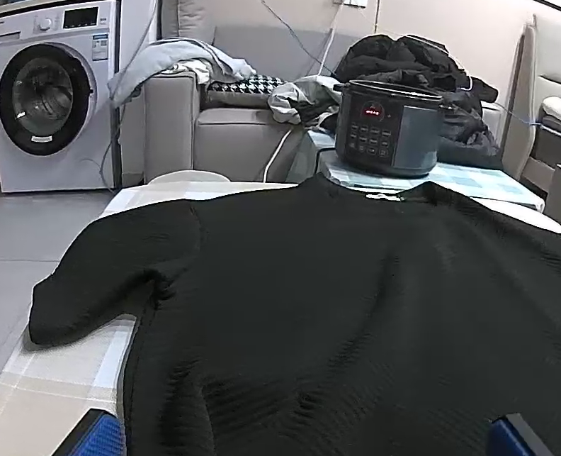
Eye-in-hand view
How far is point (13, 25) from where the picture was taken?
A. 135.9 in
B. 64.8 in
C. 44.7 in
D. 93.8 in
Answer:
B. 64.8 in
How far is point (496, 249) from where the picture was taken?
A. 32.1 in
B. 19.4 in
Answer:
B. 19.4 in
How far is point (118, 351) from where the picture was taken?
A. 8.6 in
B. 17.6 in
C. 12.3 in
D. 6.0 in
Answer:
C. 12.3 in
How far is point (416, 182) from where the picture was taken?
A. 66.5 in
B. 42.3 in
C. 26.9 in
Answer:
B. 42.3 in
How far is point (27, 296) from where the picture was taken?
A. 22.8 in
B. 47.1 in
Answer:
B. 47.1 in
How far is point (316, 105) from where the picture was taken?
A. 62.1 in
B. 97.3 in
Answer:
A. 62.1 in
